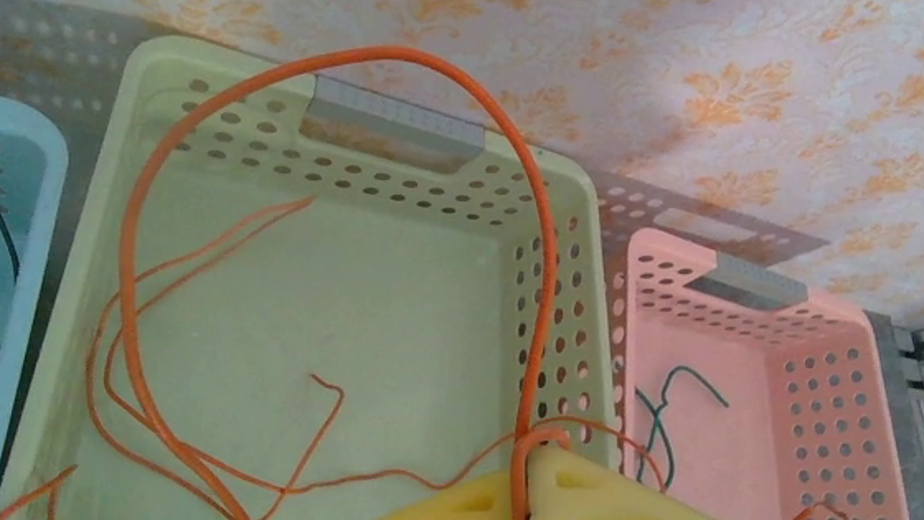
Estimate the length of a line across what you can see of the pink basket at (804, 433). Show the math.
True span ≈ 13.5 cm
Edges: (674, 454), (888, 413)
Span in the image = √((888 − 674)² + (454 − 413)²) = 218 px
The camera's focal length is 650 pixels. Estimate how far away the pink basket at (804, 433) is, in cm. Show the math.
Depth = focal length × true span / span in the image = 650 × 13.5 / 218 = 40.3 cm
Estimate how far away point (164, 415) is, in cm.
26.3
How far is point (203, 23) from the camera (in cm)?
24.0
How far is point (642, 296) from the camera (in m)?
0.396
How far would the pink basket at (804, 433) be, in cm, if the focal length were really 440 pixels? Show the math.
Depth = focal length × true span / span in the image = 440 × 13.5 / 218 = 27.2 cm
